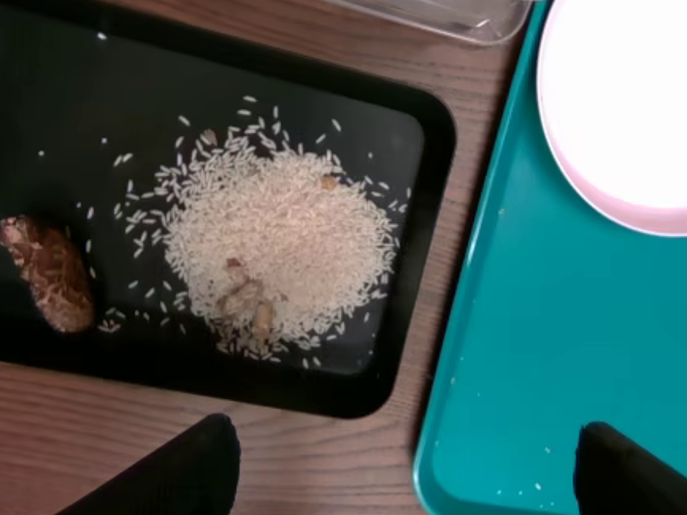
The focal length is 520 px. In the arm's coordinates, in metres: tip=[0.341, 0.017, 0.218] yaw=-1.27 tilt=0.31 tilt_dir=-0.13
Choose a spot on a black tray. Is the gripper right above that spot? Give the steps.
Black tray: pixel (61, 83)
Where the gripper would land: (359, 253)
Error right in the picture ≈ -0.159 m
Error up in the picture ≈ 0.094 m
Picture right, in the arm's axes = (cos(yaw), sin(yaw)) = (cos(-1.27), sin(-1.27)) = (0.296, -0.955)
Picture up, in the arm's axes = (-sin(yaw), cos(yaw)) = (0.955, 0.296)
Move = error right · picture right + error up · picture up = -0.159 · (0.296, -0.955) + 0.094 · (0.955, 0.296) = (0.043, 0.180) m
Goal = tip + move = (0.341, 0.017) + (0.043, 0.180) = (0.384, 0.197) m
Length of the move = √(0.043² + 0.180²) = 0.185 m
Lined up (within 0.02 m)? 0.185 ≥ 0.02, so no
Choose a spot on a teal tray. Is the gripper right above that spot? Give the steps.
Teal tray: pixel (641, 331)
Where the gripper would land: (359, 253)
Error right in the picture ≈ 0.191 m
Error up in the picture ≈ -0.057 m
Picture right, in the arm's axes = (cos(yaw), sin(yaw)) = (cos(-1.27), sin(-1.27)) = (0.296, -0.955)
Picture up, in the arm's axes = (-sin(yaw), cos(yaw)) = (0.955, 0.296)
Move = error right · picture right + error up · picture up = 0.191 · (0.296, -0.955) + (-0.057) · (0.955, 0.296) = (0.002, -0.199) m
Goal = tip + move = (0.341, 0.017) + (0.002, -0.199) = (0.343, -0.182) m
Length of the move = √(0.002² + (-0.199)²) = 0.199 m
Lined up (within 0.02 m)? 0.199 ≥ 0.02, so no
